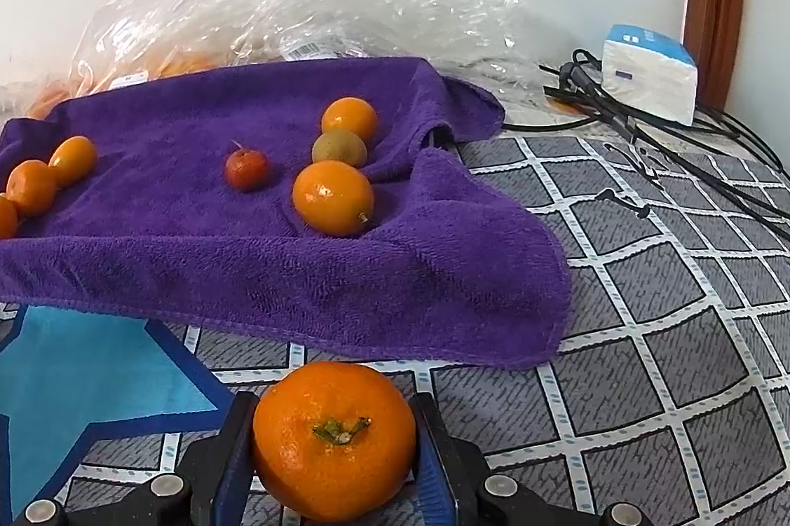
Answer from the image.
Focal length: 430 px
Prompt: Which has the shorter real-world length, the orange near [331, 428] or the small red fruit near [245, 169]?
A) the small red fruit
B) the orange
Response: A)

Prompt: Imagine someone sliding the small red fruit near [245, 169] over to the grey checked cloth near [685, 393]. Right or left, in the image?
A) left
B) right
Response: B)

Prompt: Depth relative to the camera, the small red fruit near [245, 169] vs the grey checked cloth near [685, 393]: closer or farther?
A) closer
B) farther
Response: B)

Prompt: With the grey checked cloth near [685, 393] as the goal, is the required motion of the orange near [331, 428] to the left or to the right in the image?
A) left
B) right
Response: B)

